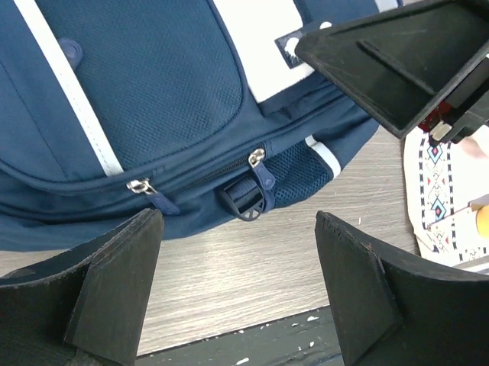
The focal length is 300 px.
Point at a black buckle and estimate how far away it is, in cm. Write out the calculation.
Pixel: (243, 202)
Edge pixels: (234, 180), (254, 220)
Apparent size = √((254 - 234)² + (220 - 180)²) = 45 px
Actual size ≈ 3.6 cm
Distance from the camera = focal length × actual size / apparent size = 300 × 3.6 / 45 = 24.0 cm
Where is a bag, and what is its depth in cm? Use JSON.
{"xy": [179, 107], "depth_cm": 19.5}
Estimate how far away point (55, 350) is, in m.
0.07
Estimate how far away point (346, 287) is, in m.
0.11
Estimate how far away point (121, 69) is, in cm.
17.9
